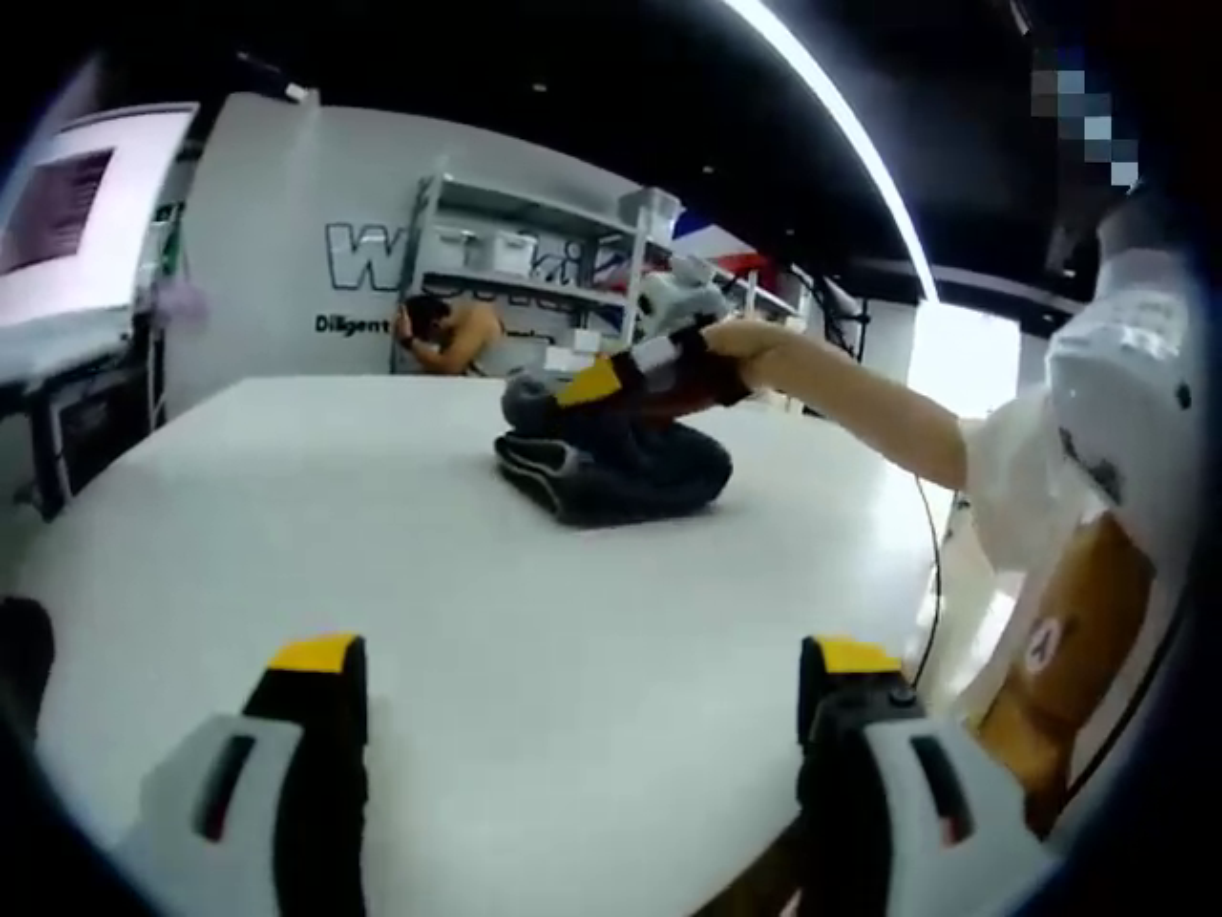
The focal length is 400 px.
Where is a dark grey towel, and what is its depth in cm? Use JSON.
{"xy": [600, 467], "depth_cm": 30.5}
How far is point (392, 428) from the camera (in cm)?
48.7
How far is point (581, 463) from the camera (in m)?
0.304
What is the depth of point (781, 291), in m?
4.965
